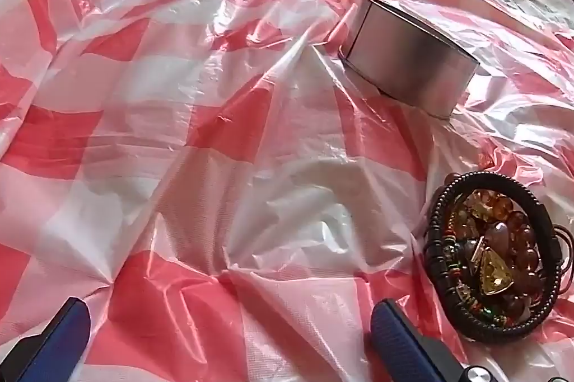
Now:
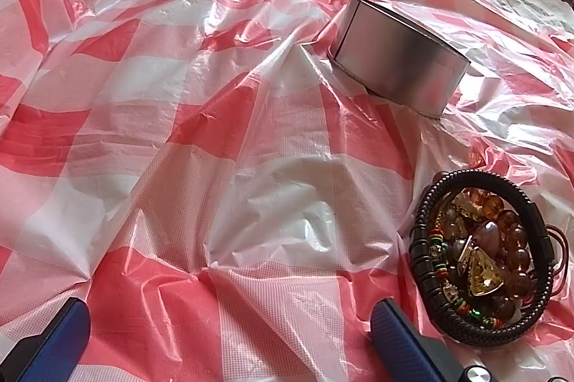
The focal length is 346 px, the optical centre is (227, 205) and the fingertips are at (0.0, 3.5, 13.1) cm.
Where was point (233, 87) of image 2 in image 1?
[249, 89]
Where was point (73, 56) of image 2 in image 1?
[83, 55]
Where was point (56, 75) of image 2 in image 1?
[67, 75]
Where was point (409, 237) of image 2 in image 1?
[423, 238]
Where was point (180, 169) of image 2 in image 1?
[199, 172]
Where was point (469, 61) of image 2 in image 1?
[477, 62]
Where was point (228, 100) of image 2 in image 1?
[245, 102]
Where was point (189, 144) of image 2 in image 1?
[207, 147]
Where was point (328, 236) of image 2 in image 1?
[345, 238]
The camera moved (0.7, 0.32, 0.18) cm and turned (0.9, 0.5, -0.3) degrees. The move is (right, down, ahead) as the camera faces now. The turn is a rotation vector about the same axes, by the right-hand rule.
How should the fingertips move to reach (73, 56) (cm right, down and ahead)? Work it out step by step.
Match in image 1: (83, 55)
Lens distortion: too large to triangulate
Estimated depth ≈ 22.4 cm
Right of the camera ≈ -11.6 cm
Down from the camera ≈ -11.2 cm
Offset = (right, down, depth) − fingertips = (-11.6, -11.2, 22.4) − (0.0, 3.5, 13.1) = (-11.6, -14.7, 9.3) cm
Is that point where the fingertips would close? no
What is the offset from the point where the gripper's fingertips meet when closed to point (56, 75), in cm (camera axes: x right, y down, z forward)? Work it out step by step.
Match in image 1: (67, 75)
Lens distortion: too large to triangulate
Estimated depth ≈ 21.1 cm
Right of the camera ≈ -12.1 cm
Down from the camera ≈ -9.3 cm
Offset = (right, down, depth) − fingertips = (-12.1, -9.3, 21.1) − (0.0, 3.5, 13.1) = (-12.1, -12.8, 8.0) cm
Is that point where the fingertips would close? no
